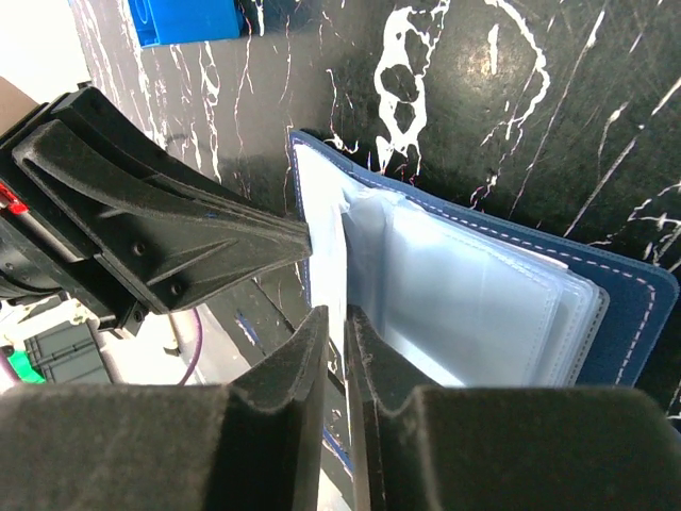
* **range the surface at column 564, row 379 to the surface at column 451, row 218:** 6 cm
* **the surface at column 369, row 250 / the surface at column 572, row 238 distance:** 7 cm
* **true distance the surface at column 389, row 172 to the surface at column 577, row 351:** 8 cm
